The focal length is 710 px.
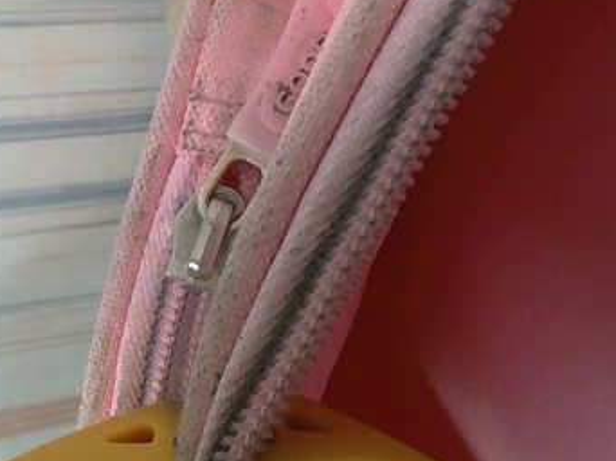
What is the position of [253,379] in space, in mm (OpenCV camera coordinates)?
(-6, 15, 75)

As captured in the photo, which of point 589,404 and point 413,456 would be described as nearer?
point 413,456

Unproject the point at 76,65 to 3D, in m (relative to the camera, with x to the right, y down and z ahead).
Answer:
(-0.237, -0.168, 0.694)

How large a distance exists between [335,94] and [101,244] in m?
0.694

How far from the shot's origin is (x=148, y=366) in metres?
0.097

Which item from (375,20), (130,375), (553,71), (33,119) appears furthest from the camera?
(33,119)

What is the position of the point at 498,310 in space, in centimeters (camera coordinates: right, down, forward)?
(3.6, 1.5, 14.2)

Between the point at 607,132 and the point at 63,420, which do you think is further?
the point at 63,420

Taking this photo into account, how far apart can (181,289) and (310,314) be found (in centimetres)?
2.8

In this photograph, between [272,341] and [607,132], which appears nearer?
[272,341]

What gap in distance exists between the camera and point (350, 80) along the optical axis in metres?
0.072

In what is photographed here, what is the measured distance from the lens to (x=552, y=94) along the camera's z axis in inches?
5.06

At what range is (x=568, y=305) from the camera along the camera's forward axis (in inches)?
5.34

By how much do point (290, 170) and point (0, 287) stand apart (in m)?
0.693

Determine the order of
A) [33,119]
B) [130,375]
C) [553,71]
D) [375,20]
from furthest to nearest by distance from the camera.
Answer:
[33,119] > [553,71] > [130,375] > [375,20]

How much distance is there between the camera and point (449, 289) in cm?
14.5

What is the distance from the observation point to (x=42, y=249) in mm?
705

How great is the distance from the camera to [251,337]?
74 mm

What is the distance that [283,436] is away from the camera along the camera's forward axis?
0.261 ft

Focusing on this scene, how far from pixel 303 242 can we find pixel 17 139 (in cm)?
67.8

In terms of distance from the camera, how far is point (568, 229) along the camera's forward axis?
13.4 cm

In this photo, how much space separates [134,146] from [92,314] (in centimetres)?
18.3
